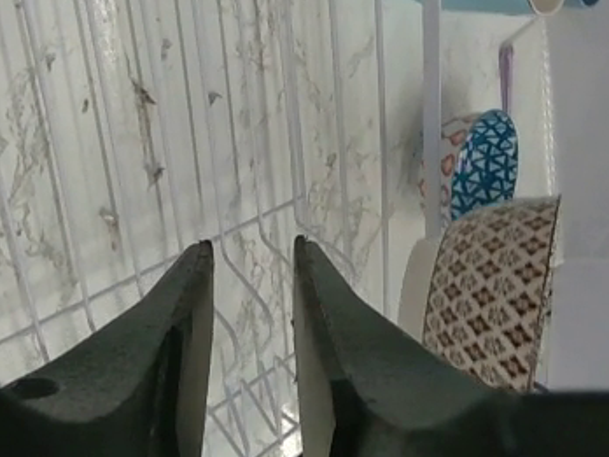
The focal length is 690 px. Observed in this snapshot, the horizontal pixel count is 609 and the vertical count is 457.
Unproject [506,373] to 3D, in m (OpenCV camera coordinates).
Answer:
(0.079, 0.057, 0.282)

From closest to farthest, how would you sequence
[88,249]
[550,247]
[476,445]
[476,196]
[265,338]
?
[476,445]
[550,247]
[88,249]
[265,338]
[476,196]

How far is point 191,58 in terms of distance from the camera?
0.38 m

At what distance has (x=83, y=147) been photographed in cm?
33.9

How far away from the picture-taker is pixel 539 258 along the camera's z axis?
0.29 meters

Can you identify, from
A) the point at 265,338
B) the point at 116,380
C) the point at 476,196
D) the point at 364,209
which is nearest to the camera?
the point at 116,380

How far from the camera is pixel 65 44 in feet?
1.04

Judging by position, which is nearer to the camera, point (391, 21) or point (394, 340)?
point (394, 340)

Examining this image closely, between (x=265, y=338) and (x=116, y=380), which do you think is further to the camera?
(x=265, y=338)

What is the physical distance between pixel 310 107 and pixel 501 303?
22.3 centimetres

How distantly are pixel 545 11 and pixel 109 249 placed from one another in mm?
321

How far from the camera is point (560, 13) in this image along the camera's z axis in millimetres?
749

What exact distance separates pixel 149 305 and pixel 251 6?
335 mm

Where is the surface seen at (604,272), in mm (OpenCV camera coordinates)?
(360, 51, 857)

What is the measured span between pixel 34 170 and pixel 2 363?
3.82 inches

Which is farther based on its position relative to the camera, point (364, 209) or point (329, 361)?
point (364, 209)

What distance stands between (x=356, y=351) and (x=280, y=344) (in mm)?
422

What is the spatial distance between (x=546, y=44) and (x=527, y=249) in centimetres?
52.6

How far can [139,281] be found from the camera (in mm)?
388

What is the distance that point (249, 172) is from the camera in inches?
17.18

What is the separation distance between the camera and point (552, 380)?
97.0 centimetres

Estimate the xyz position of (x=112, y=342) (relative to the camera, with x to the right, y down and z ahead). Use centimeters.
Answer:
(-2.5, 1.5, 8.9)

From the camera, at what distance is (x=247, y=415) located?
49.4 centimetres
